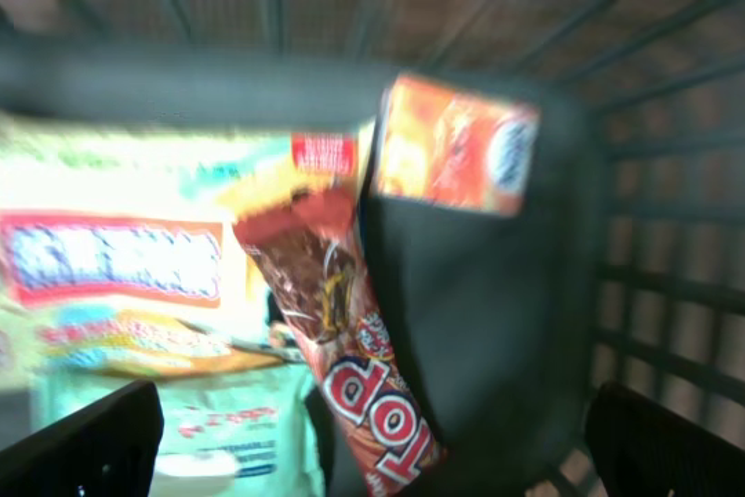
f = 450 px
Say left or right: where is the gripper relative to the overlapping orange packet located at (457, 138) in the picture? Left
In comparison with the overlapping orange packet located at (457, 138), is the brown wrapper located at (338, 344) positioned left or right in the photo? Left
To get to the overlapping orange packet located at (457, 138), does the brown wrapper located at (338, 344) need to travel up or down in the frame? Up
